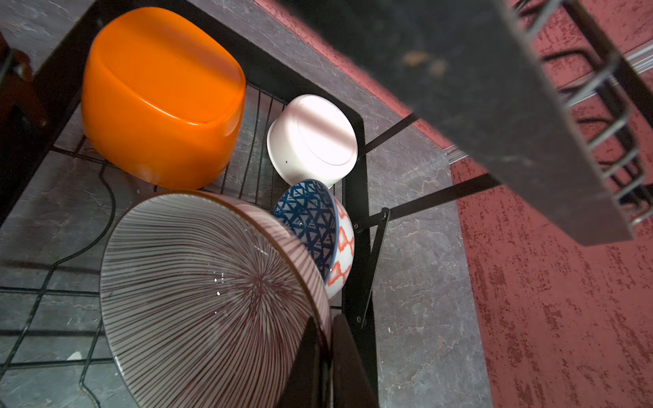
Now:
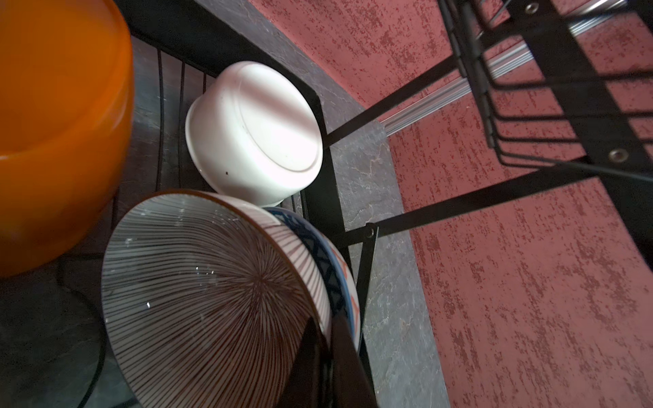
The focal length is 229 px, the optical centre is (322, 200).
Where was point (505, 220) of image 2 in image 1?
[593, 259]
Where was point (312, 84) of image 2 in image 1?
[368, 112]
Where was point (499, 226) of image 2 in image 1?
[584, 265]
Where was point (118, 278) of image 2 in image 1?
moved
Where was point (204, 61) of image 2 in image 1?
[284, 96]
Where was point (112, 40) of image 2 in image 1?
[238, 85]
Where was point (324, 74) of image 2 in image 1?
[382, 105]
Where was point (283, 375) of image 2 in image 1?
moved
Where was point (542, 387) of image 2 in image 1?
out of view
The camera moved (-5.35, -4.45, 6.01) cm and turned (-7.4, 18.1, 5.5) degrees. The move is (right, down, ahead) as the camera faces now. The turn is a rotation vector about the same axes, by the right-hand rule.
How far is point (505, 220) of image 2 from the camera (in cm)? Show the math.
Match in image 1: (593, 259)
Lens distortion: small
Without the rotation = (593, 259) rotated by (7.4, -18.1, -5.5) degrees = (463, 201)
Shift in x = 463 - 505 = -42 px
Pixels from centre = 463 - 322 = 141 px
Depth = (focal length × move right - pixels from centre × move ahead) / shift = (229 × (-5.35) - 141 × 6.01) / (-42) = (-1225.15 - 847.41) / (-42) = -2072.56 / (-42) = 49.3 cm
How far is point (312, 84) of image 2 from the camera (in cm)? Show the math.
Match in image 1: (368, 112)
Lens distortion: small, but non-square pixels can throw off triangulation
Estimated depth ≈ 39.8 cm
